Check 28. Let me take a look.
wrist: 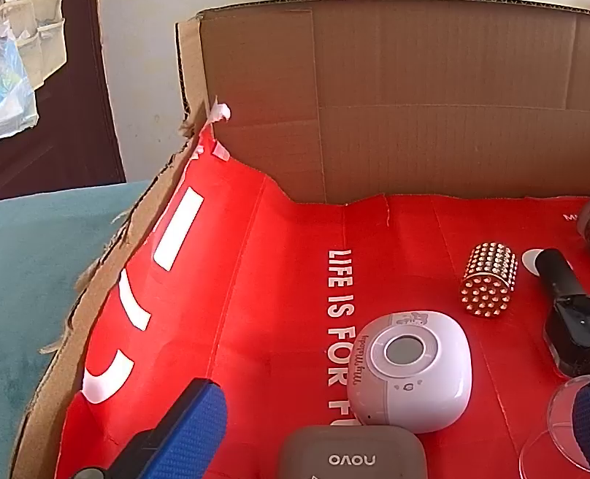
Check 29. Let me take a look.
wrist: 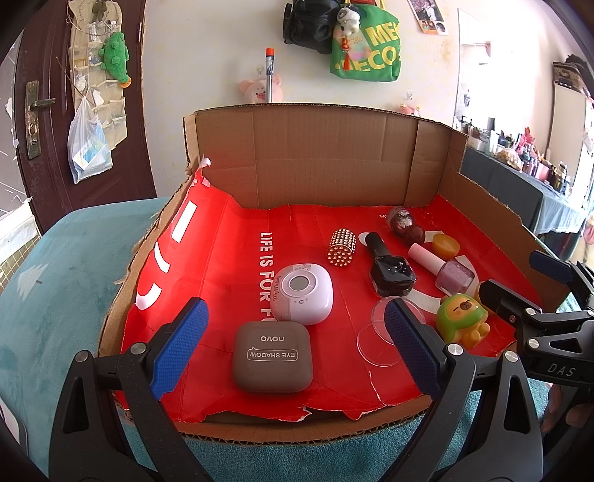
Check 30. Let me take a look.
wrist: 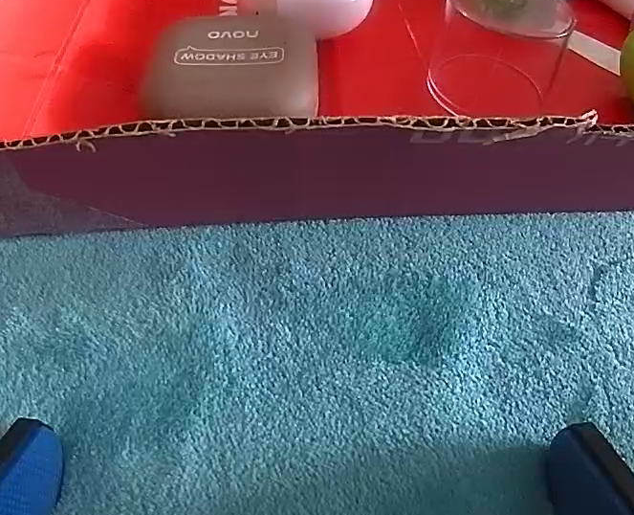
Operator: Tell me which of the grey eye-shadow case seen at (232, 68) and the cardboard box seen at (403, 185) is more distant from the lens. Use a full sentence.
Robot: Out of the grey eye-shadow case seen at (232, 68) and the cardboard box seen at (403, 185), the one further from the camera is the grey eye-shadow case.
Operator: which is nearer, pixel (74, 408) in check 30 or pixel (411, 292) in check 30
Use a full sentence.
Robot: Of the two, pixel (74, 408) in check 30 and pixel (411, 292) in check 30, the one nearest the camera is pixel (74, 408) in check 30.
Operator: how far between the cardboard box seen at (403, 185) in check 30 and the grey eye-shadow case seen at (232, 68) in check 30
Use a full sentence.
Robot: The segment joining the cardboard box seen at (403, 185) in check 30 and the grey eye-shadow case seen at (232, 68) in check 30 has a length of 6 centimeters.
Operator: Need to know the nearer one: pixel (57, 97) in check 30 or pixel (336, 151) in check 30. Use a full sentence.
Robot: Between pixel (336, 151) in check 30 and pixel (57, 97) in check 30, the nearer to the camera turns out to be pixel (336, 151) in check 30.
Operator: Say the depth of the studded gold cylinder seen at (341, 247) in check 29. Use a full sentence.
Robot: The image puts the studded gold cylinder seen at (341, 247) in check 29 at a depth of 20 centimeters.
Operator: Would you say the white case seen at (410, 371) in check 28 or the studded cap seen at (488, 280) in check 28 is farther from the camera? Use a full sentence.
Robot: Between the white case seen at (410, 371) in check 28 and the studded cap seen at (488, 280) in check 28, the object deeper in the scene is the studded cap.
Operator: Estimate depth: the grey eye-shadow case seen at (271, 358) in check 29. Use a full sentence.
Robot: The camera is separated from the grey eye-shadow case seen at (271, 358) in check 29 by 12 centimeters.
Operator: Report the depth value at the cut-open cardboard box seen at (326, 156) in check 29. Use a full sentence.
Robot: The image puts the cut-open cardboard box seen at (326, 156) in check 29 at a depth of 27 centimeters.
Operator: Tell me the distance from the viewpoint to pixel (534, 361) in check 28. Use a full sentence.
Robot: In camera coordinates, pixel (534, 361) in check 28 has a depth of 17 centimeters.
